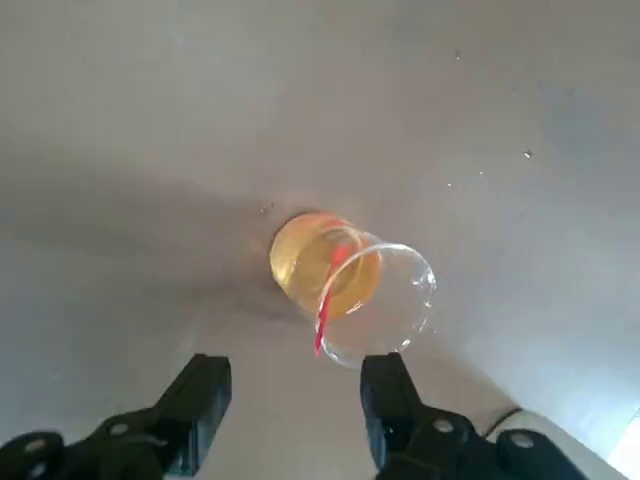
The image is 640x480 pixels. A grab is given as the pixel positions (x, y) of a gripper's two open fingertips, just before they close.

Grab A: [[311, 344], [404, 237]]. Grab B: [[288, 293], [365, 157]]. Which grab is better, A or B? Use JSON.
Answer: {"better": "A", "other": "finger_hits_object"}

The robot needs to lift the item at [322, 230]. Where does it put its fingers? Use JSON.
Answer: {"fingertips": [[310, 345], [403, 233]]}

